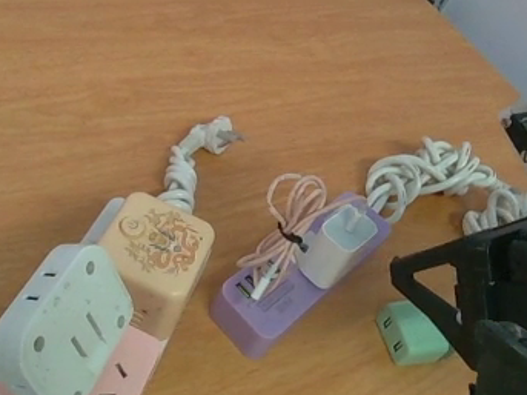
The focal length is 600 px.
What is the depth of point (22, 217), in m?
0.421
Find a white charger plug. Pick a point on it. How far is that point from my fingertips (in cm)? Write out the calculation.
Where the fingertips would meet: at (228, 356), depth ≈ 9.5 cm
White charger plug: at (329, 255), depth ≈ 39.1 cm
Ahead = object depth − fingertip depth = 39.1 − 9.5 = 29.6 cm
Right of the fingertips ≈ 6.8 cm
Down from the fingertips ≈ 4.0 cm
Total distance = √(ahead² + right² + down²) = √(29.6² + 6.8² + 4.0²) = 30.6 cm
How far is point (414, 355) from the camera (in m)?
0.410
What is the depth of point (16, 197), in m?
0.431
